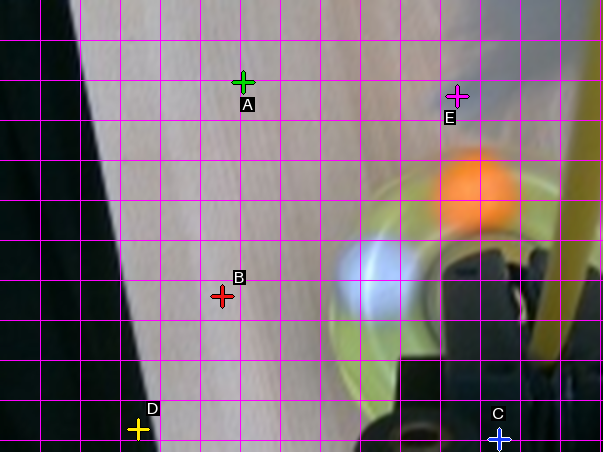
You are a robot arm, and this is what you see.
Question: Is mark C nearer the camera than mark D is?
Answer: Yep.

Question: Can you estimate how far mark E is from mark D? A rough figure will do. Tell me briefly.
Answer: Close to 179mm.

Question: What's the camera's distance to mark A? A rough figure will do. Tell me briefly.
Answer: Maybe 262mm.

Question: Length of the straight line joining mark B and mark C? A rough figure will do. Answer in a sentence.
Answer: My estimate is 182mm.

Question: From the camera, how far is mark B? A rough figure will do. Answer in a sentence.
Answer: Its depth is about 253mm.

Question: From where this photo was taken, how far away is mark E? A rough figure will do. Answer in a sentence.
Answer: I'd say 254mm.

